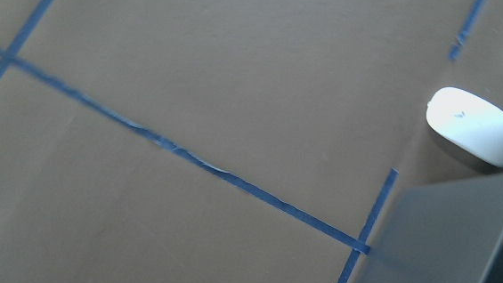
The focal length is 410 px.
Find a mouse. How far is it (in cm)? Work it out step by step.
Pixel: (469, 121)
Endpoints: (460, 147), (488, 101)
Size in the image = sqrt((488 - 460)^2 + (147 - 101)^2) = 54 px
Real size: about 6.0 cm
Depth = focal length * real size / size in the image = 410 * 6.0 / 54 = 45.6 cm
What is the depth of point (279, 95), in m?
0.438
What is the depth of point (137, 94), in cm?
41.4
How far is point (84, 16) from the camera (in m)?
0.411
